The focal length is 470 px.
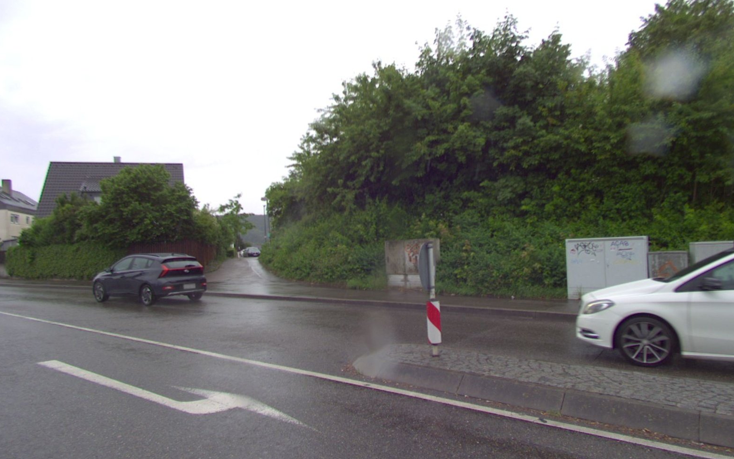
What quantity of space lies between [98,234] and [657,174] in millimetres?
22377

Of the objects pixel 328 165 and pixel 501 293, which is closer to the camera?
pixel 501 293

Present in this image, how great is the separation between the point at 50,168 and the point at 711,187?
43.6 m

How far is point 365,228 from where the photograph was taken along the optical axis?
1788 cm

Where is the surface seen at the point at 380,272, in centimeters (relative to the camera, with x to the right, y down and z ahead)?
(48, 143, 1603)

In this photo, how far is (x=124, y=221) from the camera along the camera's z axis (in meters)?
22.3

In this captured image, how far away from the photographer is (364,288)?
1584 centimetres

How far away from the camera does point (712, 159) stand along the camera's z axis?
1294 centimetres

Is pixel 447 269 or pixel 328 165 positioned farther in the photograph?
pixel 328 165

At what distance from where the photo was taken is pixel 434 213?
1712cm

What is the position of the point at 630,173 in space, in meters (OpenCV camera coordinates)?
(7.96, -1.65, 14.40)

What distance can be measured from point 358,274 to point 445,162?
6631mm

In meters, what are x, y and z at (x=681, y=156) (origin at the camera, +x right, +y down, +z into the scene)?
(9.06, -2.03, 13.73)

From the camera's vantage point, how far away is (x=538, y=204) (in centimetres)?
1580

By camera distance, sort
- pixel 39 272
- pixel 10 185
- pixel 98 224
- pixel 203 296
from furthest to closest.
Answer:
pixel 10 185 > pixel 39 272 > pixel 98 224 > pixel 203 296

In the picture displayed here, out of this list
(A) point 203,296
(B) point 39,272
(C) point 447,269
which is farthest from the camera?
(B) point 39,272

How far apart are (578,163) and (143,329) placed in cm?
1341

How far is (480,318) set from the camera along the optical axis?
402 inches

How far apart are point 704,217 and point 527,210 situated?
474 cm

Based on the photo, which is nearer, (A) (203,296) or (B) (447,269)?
(A) (203,296)

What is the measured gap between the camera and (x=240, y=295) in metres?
15.0

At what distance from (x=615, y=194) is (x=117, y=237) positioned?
20.9 metres

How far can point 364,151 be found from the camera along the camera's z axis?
1770 cm
